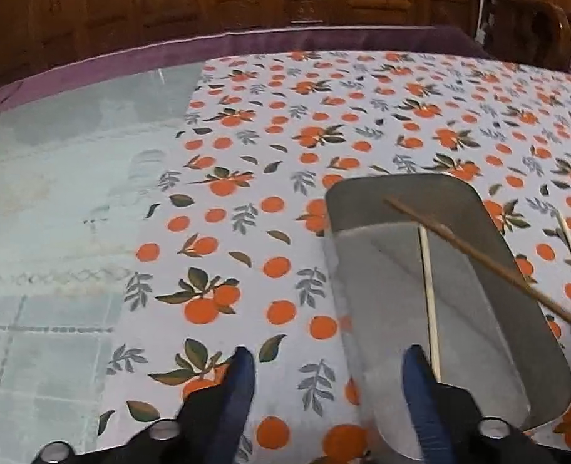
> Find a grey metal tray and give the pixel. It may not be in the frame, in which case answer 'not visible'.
(530, 334)
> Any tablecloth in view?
yes
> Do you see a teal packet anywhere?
no
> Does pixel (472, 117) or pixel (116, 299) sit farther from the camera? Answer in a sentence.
Of pixel (472, 117) and pixel (116, 299), the more distant from the viewpoint is pixel (472, 117).
